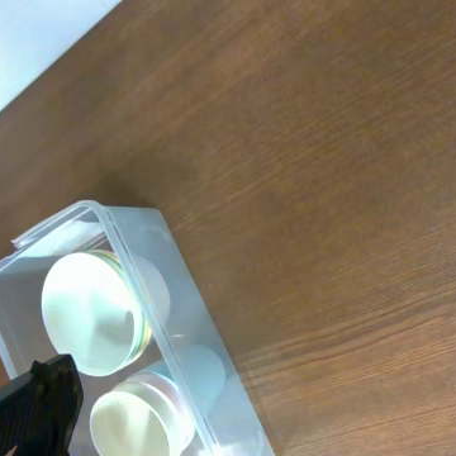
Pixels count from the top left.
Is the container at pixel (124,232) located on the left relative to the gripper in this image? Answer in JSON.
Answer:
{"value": true}
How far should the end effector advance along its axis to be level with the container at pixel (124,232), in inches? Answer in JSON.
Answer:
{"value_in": 9.8}
